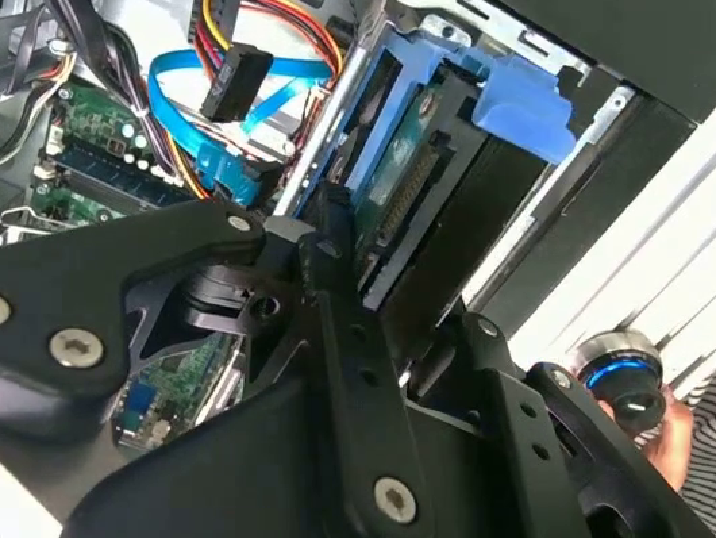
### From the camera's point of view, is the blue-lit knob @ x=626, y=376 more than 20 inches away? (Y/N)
N

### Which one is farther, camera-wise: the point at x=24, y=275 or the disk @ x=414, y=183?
disk @ x=414, y=183

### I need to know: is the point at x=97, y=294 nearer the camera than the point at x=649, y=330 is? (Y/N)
Y

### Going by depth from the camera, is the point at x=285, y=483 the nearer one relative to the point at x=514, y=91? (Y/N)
Y

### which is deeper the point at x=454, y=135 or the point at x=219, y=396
point at x=219, y=396

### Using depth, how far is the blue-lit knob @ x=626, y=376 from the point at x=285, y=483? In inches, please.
15.9

